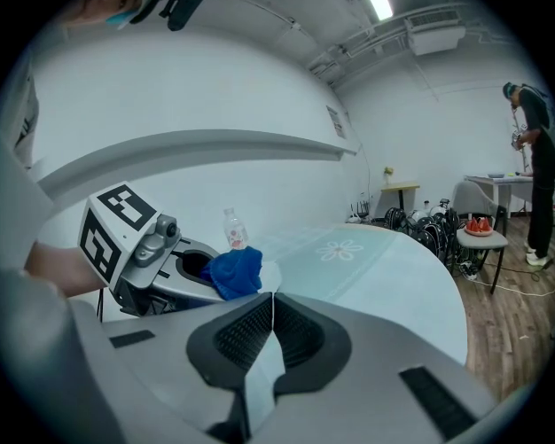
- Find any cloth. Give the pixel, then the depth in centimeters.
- (232,273), 13 centimetres
